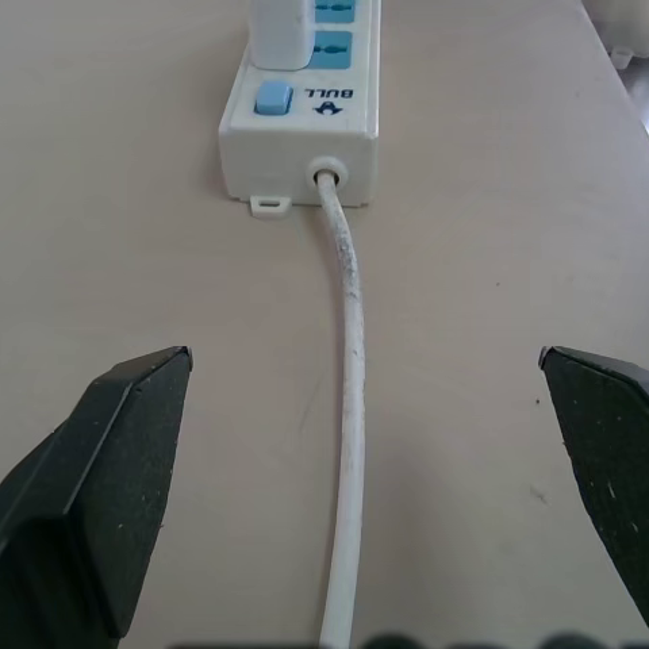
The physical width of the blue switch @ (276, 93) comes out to 1.2 centimetres.
